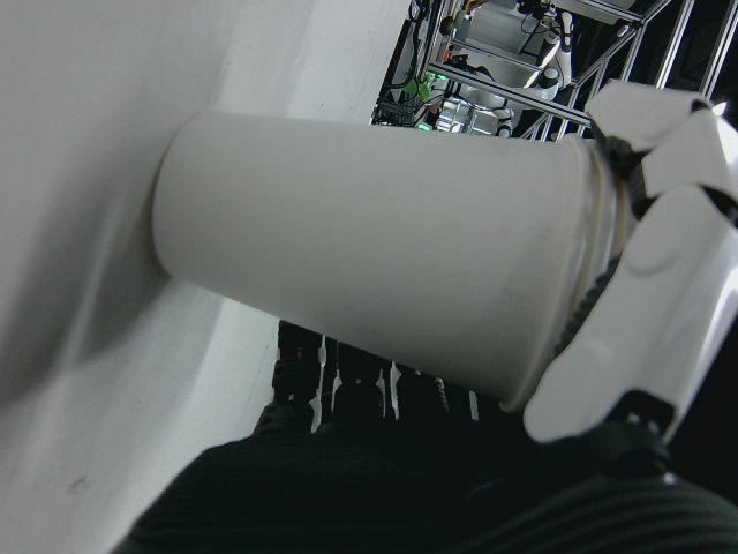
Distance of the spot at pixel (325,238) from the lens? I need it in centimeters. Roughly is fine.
12 cm.
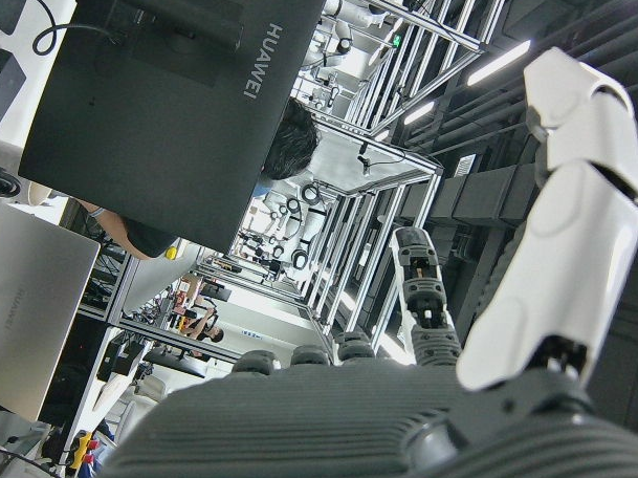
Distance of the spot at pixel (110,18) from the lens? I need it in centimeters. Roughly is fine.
67 cm.
